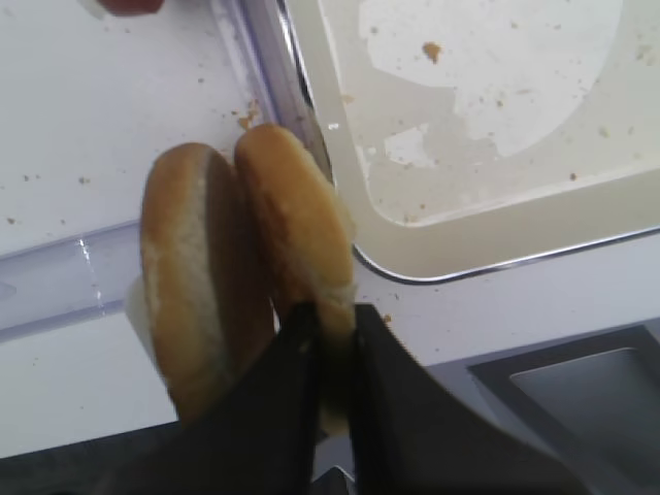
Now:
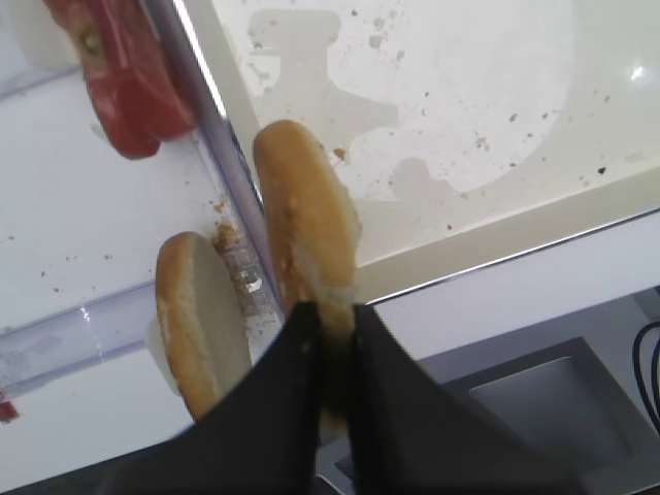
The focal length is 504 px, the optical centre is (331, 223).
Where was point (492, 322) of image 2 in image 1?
[598, 307]
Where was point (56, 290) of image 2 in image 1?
[11, 221]
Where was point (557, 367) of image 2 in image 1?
[616, 358]
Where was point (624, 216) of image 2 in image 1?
out of view
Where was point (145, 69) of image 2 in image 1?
out of view
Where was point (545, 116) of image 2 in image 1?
out of view
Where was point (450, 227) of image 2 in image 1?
[569, 172]
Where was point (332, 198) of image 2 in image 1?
moved
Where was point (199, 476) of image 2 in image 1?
on the gripper
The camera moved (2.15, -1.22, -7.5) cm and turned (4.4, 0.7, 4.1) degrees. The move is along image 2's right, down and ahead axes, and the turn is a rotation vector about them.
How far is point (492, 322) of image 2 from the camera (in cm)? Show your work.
Match in image 1: (598, 307)
Lens distortion: small
Corrected for the turn = (598, 307) rotated by (-4.4, -0.7, -4.1) degrees = (601, 327)
Disparity in x = 601 - 492 = 109 px
Pixels from centre = 601 - 331 = 270 px
Depth = (focal length * move right - pixels from centre * move ahead) / disparity = (504 * 2.15 - 270 * (-7.5)) / 109 = (1083.6 - (-2025)) / 109 = 3108.6 / 109 = 28.5 cm
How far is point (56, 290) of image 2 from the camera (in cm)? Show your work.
Match in image 1: (11, 221)
Lens distortion: small
Corrected for the turn = (11, 221) rotated by (-4.4, -0.7, -4.1) degrees = (3, 283)
Disparity in x = 3 - 56 = -53 px
Pixels from centre = 3 - 331 = -328 px
Depth = (focal length * move right - pixels from centre * move ahead) / disparity = (504 * 2.15 - (-328) * (-7.5)) / (-53) = (1083.6 - 2460) / (-53) = -1376.4 / (-53) = 26.0 cm
